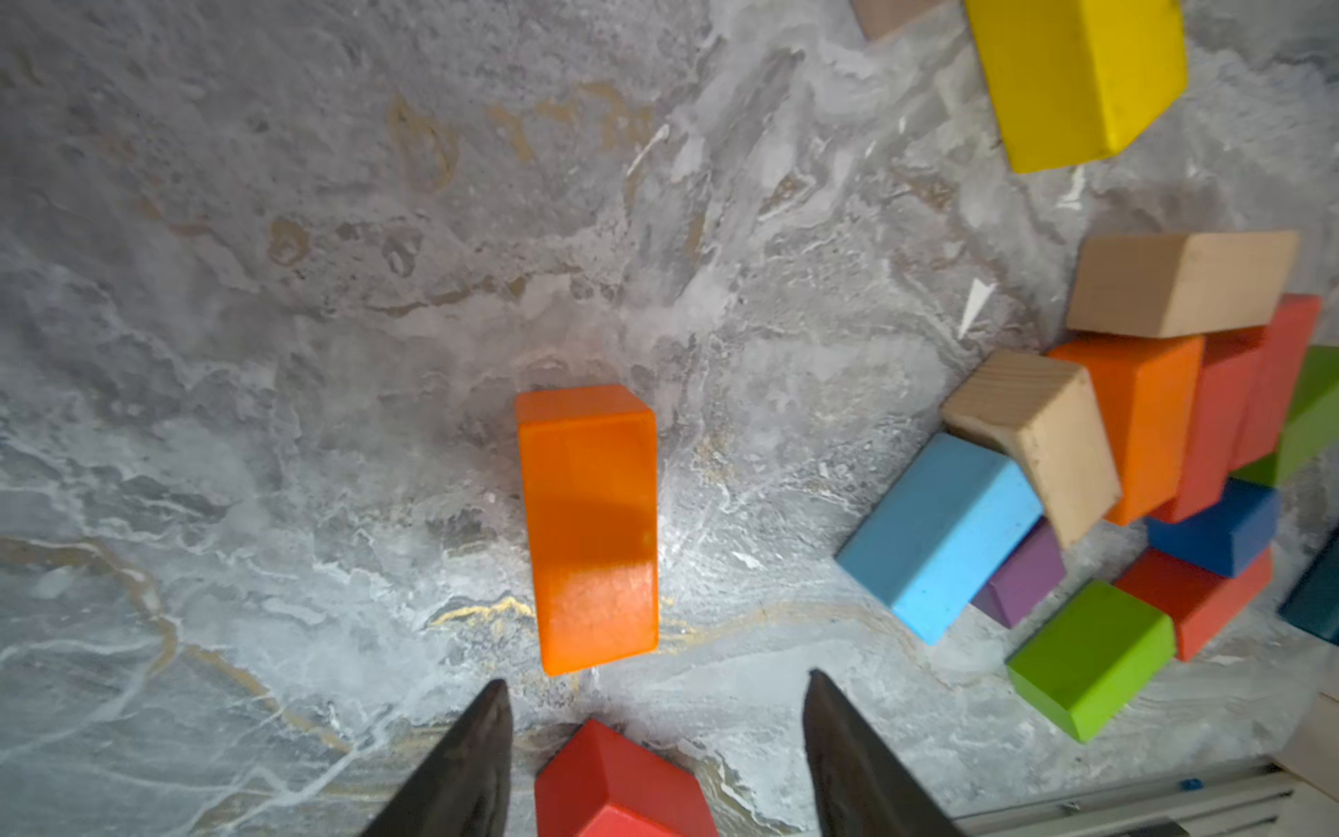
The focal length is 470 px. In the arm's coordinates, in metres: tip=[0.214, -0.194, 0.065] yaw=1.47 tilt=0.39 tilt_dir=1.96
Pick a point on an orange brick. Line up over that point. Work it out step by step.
Orange brick: pixel (1146, 373)
Going straight down, the gripper lands at: (630, 631)
Gap right in the image ≈ 0.167 m
Gap up in the image ≈ 0.048 m
Image right, in the arm's axes = (cos(yaw), sin(yaw)) = (cos(1.47), sin(1.47)) = (0.101, 0.995)
Image up, in the arm's axes = (-sin(yaw), cos(yaw)) = (-0.995, 0.101)
Move = gap right * image right + gap up * image up = 0.167 * (0.101, 0.995) + 0.048 * (-0.995, 0.101) = (-0.031, 0.171) m
Goal = tip + move = (0.214, -0.194) + (-0.031, 0.171) = (0.183, -0.023) m
Distance to move = sqrt((-0.031)^2 + 0.171^2) = 0.174 m
Lined up before moving (within 0.02 m)? 0.174 >= 0.02, so no
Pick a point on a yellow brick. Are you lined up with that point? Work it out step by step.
Yellow brick: pixel (1085, 62)
Going straight down, the gripper lands at: (630, 631)
Gap right in the image ≈ 0.118 m
Gap up in the image ≈ 0.123 m
Image right, in the arm's axes = (cos(yaw), sin(yaw)) = (cos(1.47), sin(1.47)) = (0.101, 0.995)
Image up, in the arm's axes = (-sin(yaw), cos(yaw)) = (-0.995, 0.101)
Move = gap right * image right + gap up * image up = 0.118 * (0.101, 0.995) + 0.123 * (-0.995, 0.101) = (-0.110, 0.130) m
Goal = tip + move = (0.214, -0.194) + (-0.110, 0.130) = (0.104, -0.064) m
Distance to move = sqrt((-0.110)^2 + 0.130^2) = 0.170 m
Lined up (within 0.02 m)? 0.170 >= 0.02, so no
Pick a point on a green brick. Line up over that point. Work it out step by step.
Green brick: pixel (1104, 646)
Going straight down, the gripper lands at: (630, 631)
Gap right in the image ≈ 0.215 m
Gap up in the image ≈ -0.070 m
Image right, in the arm's axes = (cos(yaw), sin(yaw)) = (cos(1.47), sin(1.47)) = (0.101, 0.995)
Image up, in the arm's axes = (-sin(yaw), cos(yaw)) = (-0.995, 0.101)
Move = gap right * image right + gap up * image up = 0.215 * (0.101, 0.995) + (-0.070) * (-0.995, 0.101) = (0.091, 0.207) m
Goal = tip + move = (0.214, -0.194) + (0.091, 0.207) = (0.305, 0.013) m
Distance to move = sqrt(0.091^2 + 0.207^2) = 0.226 m
Lined up before moving (within 0.02 m)? 0.226 >= 0.02, so no
